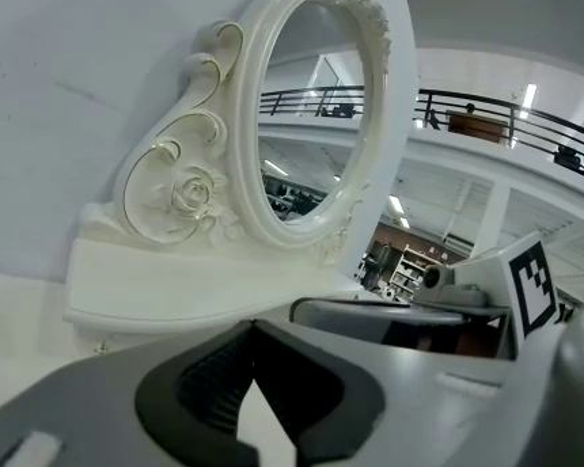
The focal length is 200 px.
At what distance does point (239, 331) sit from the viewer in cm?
9.2

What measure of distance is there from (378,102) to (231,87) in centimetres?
54.2

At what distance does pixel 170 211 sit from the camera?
0.772 ft

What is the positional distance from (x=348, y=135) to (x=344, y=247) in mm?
3518

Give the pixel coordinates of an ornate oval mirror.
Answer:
(246, 121)

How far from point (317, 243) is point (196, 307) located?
1.402 ft

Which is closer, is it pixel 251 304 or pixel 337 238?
pixel 251 304

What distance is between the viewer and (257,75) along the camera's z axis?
23.6cm

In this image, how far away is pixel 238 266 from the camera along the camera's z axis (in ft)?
1.170

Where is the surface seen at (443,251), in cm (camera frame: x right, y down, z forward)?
(423.4, 53.7, 524.9)

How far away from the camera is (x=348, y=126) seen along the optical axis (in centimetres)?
352.4

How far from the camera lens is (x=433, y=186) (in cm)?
397.4

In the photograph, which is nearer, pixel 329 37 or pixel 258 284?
pixel 258 284

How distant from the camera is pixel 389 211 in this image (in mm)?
5213

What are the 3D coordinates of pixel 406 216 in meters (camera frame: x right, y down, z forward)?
(3.122, -0.430, 5.349)

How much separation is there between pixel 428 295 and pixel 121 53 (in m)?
0.412

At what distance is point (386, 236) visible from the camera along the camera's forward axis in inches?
222.96

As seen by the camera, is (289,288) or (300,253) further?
(300,253)
